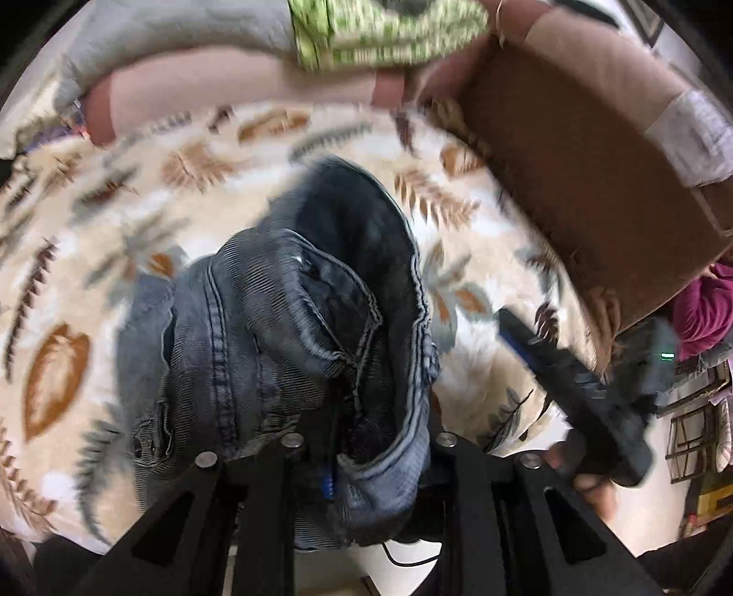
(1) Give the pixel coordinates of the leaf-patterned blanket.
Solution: (471, 220)
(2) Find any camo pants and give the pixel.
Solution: I can't see the camo pants here.
